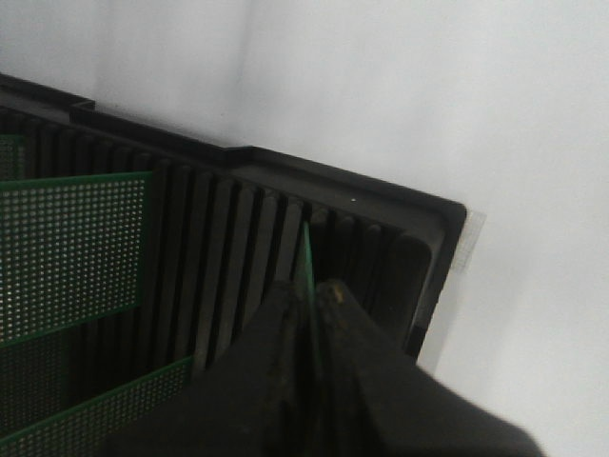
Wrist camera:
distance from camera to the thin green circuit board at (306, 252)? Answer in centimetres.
13.5
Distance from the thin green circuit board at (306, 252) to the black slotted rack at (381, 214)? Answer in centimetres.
3.3
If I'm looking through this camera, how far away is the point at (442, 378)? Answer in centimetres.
18.5
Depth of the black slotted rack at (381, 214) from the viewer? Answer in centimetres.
15.5
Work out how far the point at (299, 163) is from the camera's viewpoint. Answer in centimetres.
18.7
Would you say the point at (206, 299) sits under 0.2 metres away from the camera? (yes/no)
Yes.
